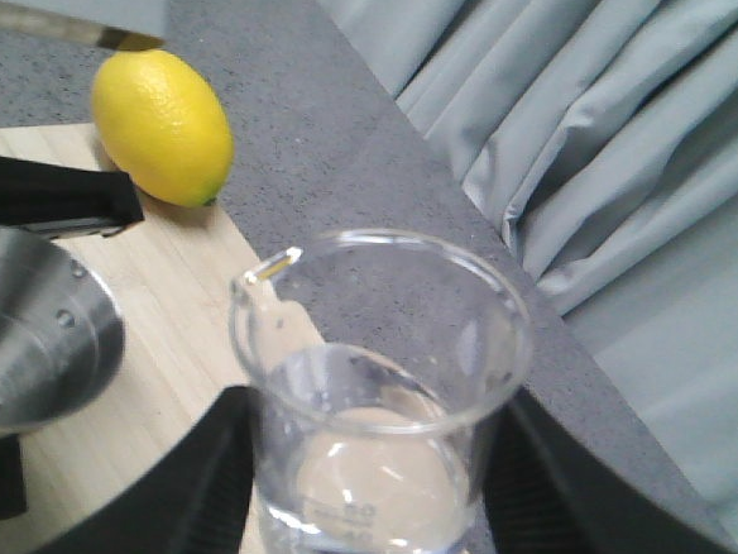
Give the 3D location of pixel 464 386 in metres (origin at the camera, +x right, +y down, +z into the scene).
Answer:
(0.020, 0.023, 0.133)

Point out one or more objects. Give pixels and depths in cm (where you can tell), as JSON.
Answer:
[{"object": "glass beaker", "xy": [378, 401]}, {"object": "lemon", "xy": [164, 124], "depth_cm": 30.5}]

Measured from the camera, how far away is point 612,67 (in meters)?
0.518

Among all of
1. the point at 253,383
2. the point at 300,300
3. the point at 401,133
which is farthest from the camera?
the point at 401,133

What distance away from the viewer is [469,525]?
0.413ft

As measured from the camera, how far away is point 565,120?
1.765ft

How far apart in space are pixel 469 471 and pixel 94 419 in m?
0.194

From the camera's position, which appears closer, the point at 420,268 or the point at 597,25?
the point at 420,268

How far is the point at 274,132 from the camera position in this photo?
19.25 inches

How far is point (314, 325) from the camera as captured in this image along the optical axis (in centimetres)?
13.1

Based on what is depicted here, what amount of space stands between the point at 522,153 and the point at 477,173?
0.208ft

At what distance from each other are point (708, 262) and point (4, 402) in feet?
1.860

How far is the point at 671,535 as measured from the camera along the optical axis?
0.232 feet

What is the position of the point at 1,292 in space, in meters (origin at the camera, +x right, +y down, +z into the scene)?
(-0.077, 0.003, 0.132)

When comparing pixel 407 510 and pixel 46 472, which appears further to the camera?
pixel 46 472

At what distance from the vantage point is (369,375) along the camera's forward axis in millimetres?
147

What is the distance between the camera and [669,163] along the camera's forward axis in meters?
0.533

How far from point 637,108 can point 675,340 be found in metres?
0.214
